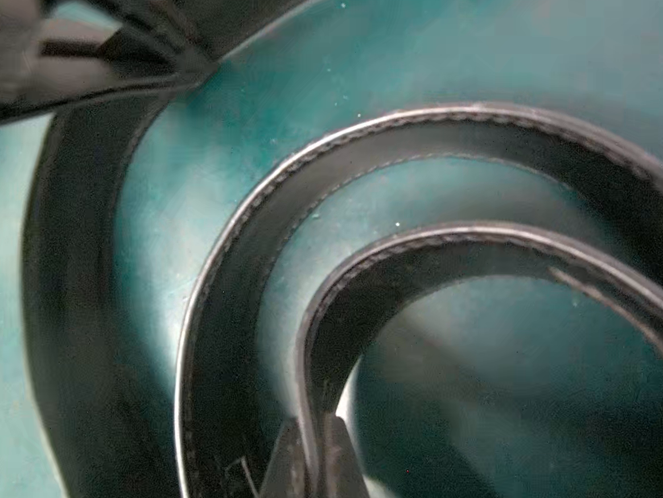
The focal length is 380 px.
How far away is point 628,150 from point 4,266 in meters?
0.251

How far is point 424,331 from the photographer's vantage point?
0.118 m

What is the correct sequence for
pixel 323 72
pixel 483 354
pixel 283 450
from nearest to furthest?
1. pixel 283 450
2. pixel 483 354
3. pixel 323 72

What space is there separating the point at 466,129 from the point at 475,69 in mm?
26

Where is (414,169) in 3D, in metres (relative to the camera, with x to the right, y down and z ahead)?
(0.026, -0.024, 0.121)

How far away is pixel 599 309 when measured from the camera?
0.105 meters

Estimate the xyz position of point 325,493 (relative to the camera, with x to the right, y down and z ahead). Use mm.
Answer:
(-1, 44, 76)

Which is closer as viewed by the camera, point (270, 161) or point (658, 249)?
point (658, 249)

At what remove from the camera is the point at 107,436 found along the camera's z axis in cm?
14.1

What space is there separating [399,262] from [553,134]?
4.8 centimetres

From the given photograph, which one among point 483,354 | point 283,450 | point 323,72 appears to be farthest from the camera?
point 323,72

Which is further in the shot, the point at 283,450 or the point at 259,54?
the point at 259,54

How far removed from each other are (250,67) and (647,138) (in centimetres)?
12.9

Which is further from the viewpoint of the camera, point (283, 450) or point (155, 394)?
point (155, 394)

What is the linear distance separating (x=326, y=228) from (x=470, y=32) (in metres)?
0.074

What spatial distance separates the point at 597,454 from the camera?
104 millimetres

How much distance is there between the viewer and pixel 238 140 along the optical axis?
0.478ft

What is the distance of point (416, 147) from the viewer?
116 millimetres

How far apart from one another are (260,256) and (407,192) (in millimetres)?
52

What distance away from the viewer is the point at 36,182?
142mm

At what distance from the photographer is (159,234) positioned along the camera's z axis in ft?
0.504

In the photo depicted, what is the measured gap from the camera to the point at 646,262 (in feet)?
0.335

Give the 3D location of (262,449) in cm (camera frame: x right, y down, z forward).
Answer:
(-2.3, 6.0, 12.5)
